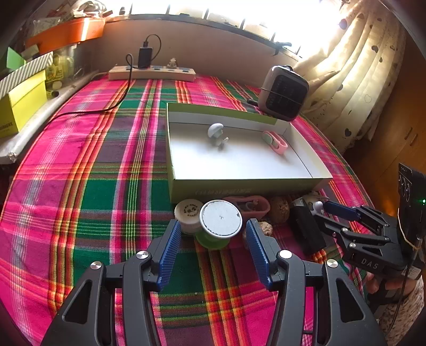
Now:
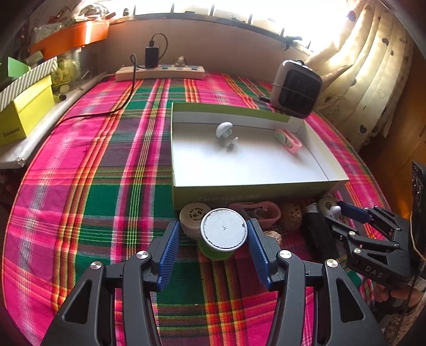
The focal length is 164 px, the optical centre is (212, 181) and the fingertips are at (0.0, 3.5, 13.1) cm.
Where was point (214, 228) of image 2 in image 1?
[212, 217]
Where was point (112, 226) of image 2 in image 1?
[110, 220]
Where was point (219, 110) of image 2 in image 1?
[210, 112]
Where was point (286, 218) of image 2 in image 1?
[275, 210]
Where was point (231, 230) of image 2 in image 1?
[228, 219]
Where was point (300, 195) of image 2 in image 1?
[288, 191]
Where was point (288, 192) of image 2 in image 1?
[276, 187]
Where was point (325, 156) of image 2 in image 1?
[310, 157]
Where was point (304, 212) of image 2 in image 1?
[291, 206]
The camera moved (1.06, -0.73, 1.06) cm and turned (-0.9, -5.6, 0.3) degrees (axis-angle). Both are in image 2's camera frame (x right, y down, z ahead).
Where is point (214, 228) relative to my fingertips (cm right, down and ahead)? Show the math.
Same point in image 1: (212, 217)
Lens distortion: small
With the camera's turn undone = (212, 217) rotated by (0.9, 5.6, -0.3) degrees = (228, 214)
Shift in x = 228 - 214 = 14 px
Pixels from centre = 228 - 212 = 16 px
Depth = (focal length · move right - pixels from centre · move ahead) / shift = (164 · 1.06 - 16 · 1.06) / 14 = (173.84 - 16.96) / 14 = 156.88 / 14 = 11.2 cm
Right of the camera = (x - centre x) · depth / focal length = (214 - 212) · 11.2 / 164 = 0.1 cm
Down from the camera = (y - centre y) · depth / focal length = (228 - 181) · 11.2 / 164 = 3.2 cm
From the fingertips = (right, down, depth) - fingertips = (0.1, 3.2, 11.2) - (0.0, 3.5, 13.1) = (0.1, -0.3, -1.9) cm
Is that point where the fingertips would close? yes
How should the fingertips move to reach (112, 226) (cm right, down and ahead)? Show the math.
Same point in image 1: (110, 220)
Lens distortion: large, but it has little effect on this depth
With the camera's turn undone = (110, 220) rotated by (0.9, 5.6, -0.3) degrees = (132, 216)
Shift in x = 132 - 112 = 20 px
Pixels from centre = 132 - 212 = -80 px
Depth = (focal length · move right - pixels from centre · move ahead) / shift = (164 · 1.06 - (-80) · 1.06) / 20 = (173.84 - (-84.8)) / 20 = 258.64 / 20 = 12.9 cm
Right of the camera ≈ -9.4 cm
Down from the camera ≈ 4.3 cm
From the fingertips = (right, down, depth) - fingertips = (-9.4, 4.3, 12.9) - (0.0, 3.5, 13.1) = (-9.4, 0.8, -0.2) cm
Is that point where the fingertips would close? no
